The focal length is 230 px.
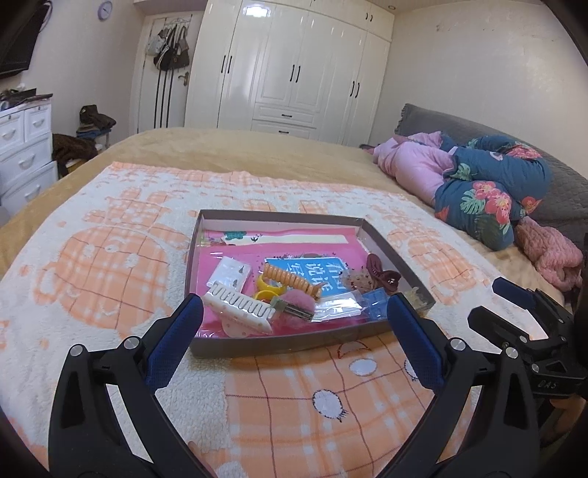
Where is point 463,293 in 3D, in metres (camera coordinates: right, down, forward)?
(0.319, 0.111, 0.327)

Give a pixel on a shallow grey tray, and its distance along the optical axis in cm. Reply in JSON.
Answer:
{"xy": [279, 343], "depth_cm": 18.3}

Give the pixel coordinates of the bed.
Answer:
(228,146)

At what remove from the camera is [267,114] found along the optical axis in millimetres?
2351

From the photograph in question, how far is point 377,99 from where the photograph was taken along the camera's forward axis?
248.0 cm

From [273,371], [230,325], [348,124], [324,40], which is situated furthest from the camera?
[348,124]

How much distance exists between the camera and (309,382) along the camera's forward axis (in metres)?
0.176

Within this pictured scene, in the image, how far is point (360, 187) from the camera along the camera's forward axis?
742mm

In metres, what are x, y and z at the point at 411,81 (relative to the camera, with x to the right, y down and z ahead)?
(1.334, -1.735, 1.887)

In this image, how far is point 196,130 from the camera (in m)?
1.296

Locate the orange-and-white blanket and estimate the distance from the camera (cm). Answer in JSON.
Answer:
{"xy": [110, 257], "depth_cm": 23.9}

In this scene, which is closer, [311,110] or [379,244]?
[379,244]

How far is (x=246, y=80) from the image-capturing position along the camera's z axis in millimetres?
2075

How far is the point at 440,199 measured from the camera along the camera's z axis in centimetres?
69.0

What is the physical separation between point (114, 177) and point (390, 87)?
2984 millimetres

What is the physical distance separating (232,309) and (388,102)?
9.877 ft

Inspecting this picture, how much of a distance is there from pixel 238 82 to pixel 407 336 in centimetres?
272.0

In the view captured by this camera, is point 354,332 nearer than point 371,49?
Yes

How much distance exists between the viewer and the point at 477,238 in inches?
23.21

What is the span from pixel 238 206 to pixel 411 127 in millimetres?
2037
